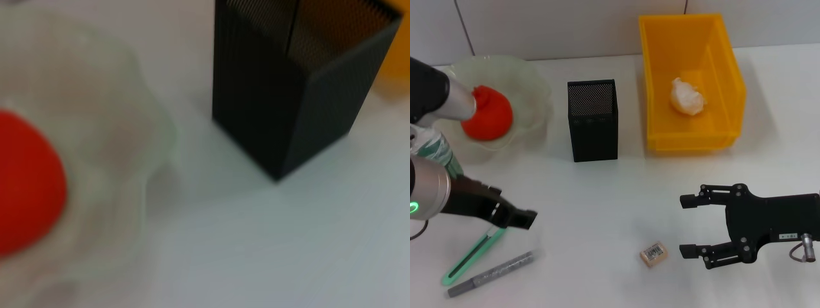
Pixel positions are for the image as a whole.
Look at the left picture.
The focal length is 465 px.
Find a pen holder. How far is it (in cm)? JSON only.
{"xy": [305, 80], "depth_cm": 22.3}
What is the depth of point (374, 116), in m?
0.341
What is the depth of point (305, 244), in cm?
28.6
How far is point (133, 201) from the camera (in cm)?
26.3
